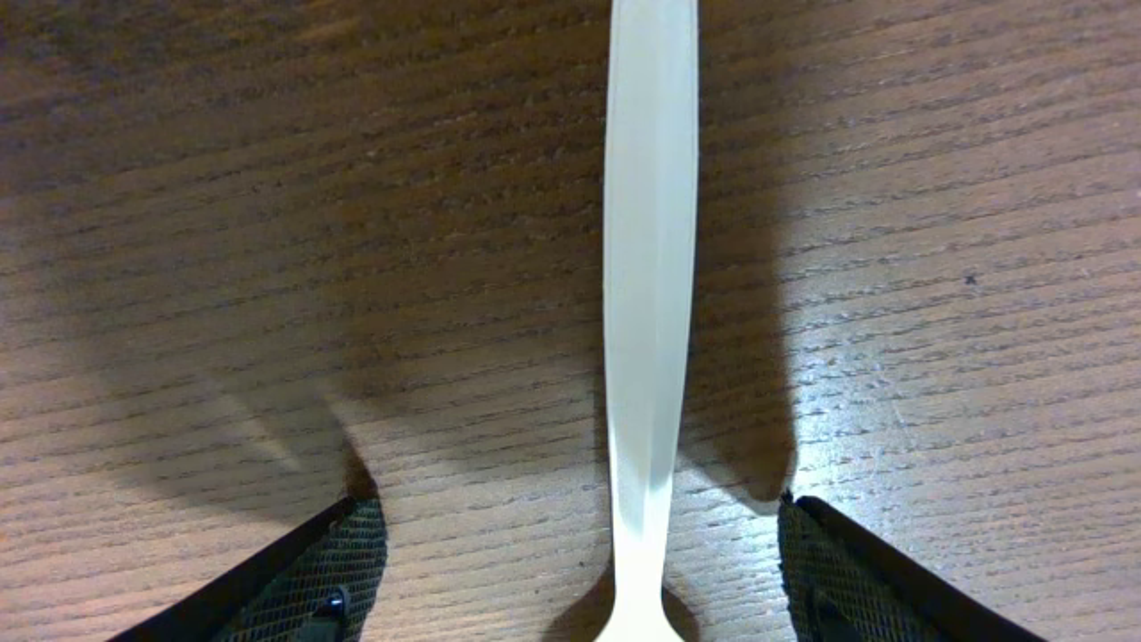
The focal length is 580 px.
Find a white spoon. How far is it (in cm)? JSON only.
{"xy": [651, 109], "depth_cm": 6.7}
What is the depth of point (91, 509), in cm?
9.3
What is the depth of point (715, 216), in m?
0.075
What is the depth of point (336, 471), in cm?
9.1
